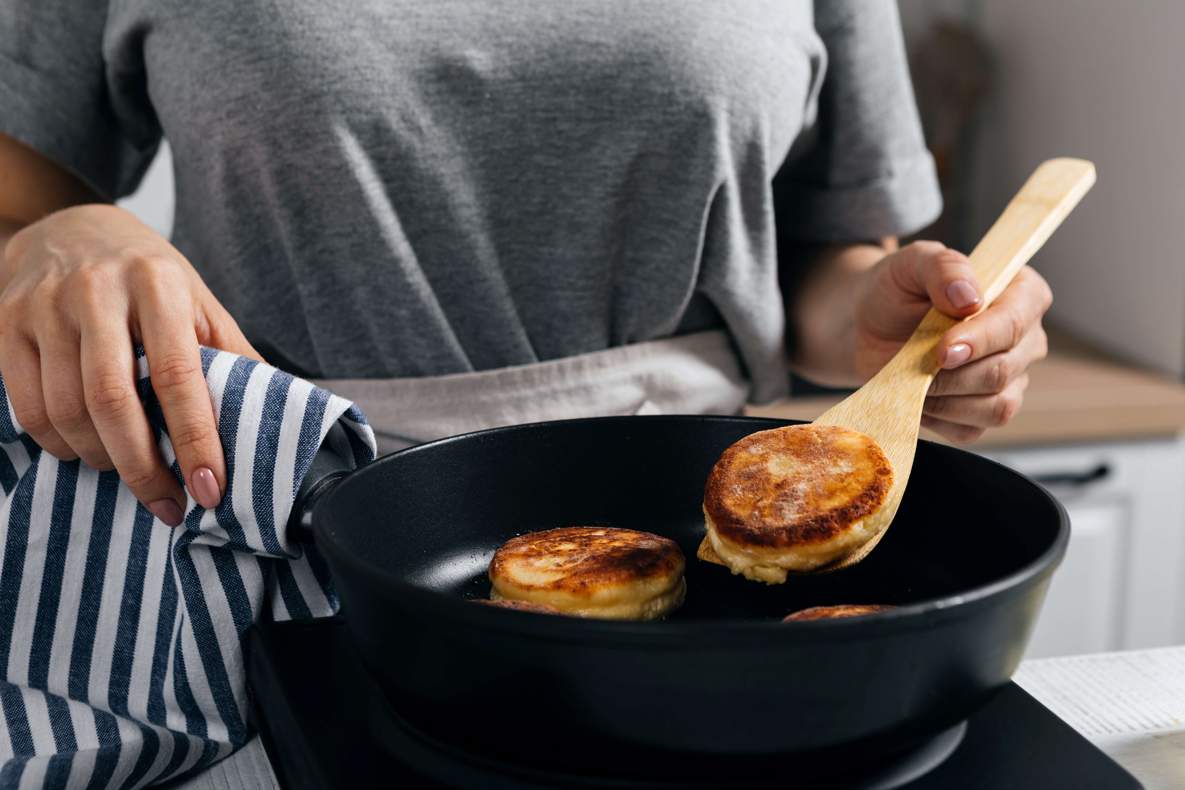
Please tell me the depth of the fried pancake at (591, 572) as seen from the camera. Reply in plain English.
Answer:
From where the picture was taken, the fried pancake at (591, 572) is about 0.510 meters away.
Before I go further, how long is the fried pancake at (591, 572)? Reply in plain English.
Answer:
At full length, the fried pancake at (591, 572) measures close to 0.076 meters.
